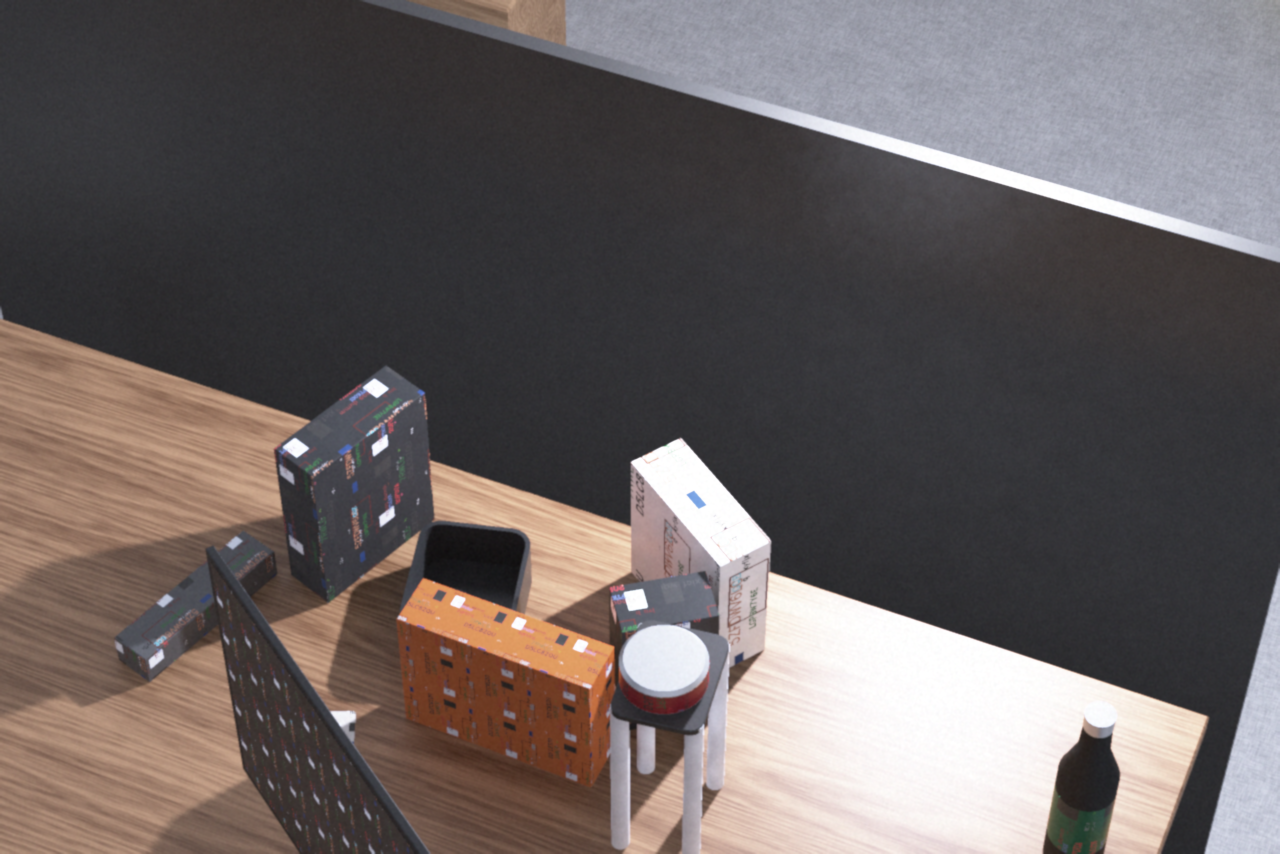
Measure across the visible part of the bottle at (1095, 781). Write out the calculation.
Physical size ≈ 5.9 cm
Opposite edges: (1056, 774), (1118, 786)
Apparent size = sqrt((1118 - 1056)^2 + (786 - 774)^2) = 63 px
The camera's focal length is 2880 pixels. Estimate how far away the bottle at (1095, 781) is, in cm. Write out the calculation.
Depth = focal length * physical size / apparent size = 2880 * 5.9 / 63 = 269.7 cm
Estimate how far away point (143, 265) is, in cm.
367.2
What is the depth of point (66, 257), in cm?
372.7
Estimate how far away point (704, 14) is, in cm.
482.8
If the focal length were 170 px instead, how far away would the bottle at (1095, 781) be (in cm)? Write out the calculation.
Depth = focal length * physical size / apparent size = 170 * 5.9 / 63 = 15.9 cm
